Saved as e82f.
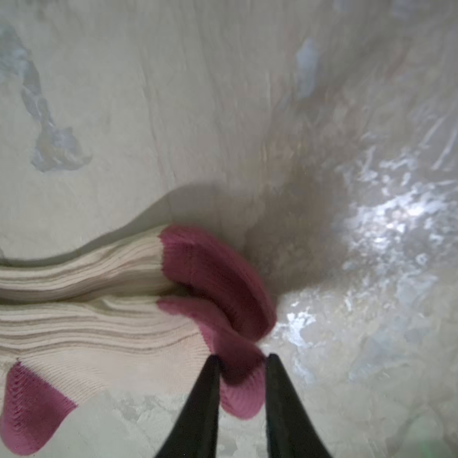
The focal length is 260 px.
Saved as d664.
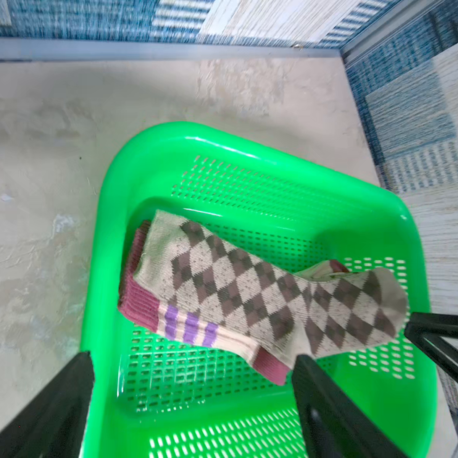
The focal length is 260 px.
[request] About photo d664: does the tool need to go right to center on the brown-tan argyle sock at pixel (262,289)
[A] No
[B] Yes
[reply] B
